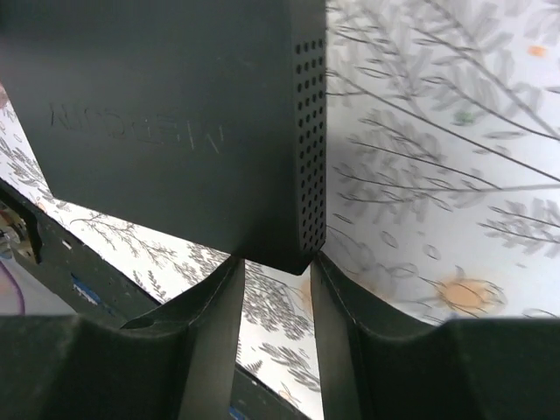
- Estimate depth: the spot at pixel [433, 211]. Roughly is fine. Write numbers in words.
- eleven centimetres
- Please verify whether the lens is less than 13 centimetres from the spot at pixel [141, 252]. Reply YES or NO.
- NO
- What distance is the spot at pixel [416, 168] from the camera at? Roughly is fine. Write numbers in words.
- eleven centimetres
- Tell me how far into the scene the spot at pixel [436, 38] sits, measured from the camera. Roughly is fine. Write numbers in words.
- nine centimetres
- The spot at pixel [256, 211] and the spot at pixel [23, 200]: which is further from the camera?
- the spot at pixel [23, 200]
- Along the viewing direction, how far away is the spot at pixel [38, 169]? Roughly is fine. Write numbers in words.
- twenty-four centimetres
